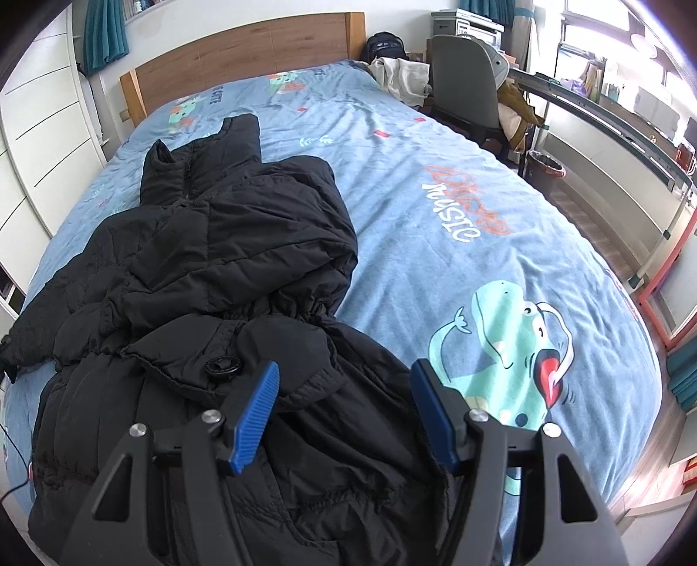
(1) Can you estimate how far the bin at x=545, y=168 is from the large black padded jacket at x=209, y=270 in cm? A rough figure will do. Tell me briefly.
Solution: Around 161 centimeters, point to point.
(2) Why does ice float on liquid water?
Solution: Ice floats because it is less dense than liquid water.
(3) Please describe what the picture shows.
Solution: The picture shows a black padded garment spread out on a bed with a blue cartoon-print cover, with two gripper fingers in the foreground and a chair and desk to the right.
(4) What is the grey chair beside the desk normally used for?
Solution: Sitting on
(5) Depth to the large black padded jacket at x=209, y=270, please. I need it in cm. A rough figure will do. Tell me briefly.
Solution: Approximately 23 centimeters.
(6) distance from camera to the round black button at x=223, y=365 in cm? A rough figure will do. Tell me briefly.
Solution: Depth: 17 centimeters.
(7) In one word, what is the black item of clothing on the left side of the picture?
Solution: Jacket
